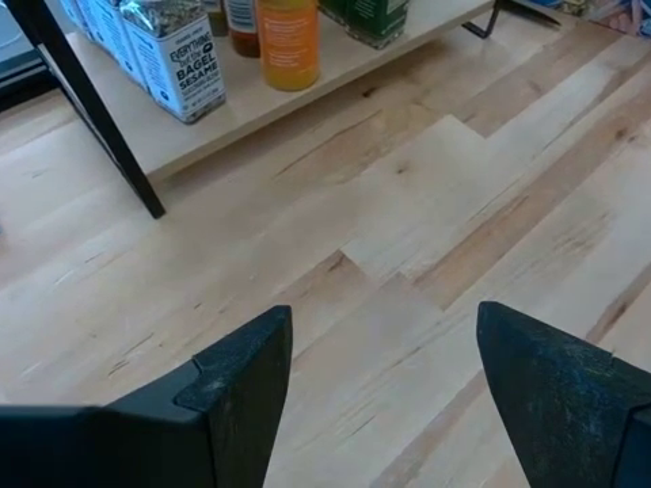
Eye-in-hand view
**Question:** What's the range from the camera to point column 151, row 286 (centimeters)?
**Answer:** I'd say 31.9 centimeters.

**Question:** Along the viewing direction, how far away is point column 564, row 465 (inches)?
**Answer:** 2.7 inches from the camera.

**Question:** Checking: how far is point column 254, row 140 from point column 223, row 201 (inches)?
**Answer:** approx 2.8 inches

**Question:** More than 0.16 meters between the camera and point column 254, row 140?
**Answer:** yes

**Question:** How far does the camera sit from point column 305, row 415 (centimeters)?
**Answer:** Looks like 27.2 centimeters.

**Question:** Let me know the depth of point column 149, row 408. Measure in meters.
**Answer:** It's 0.059 meters away.

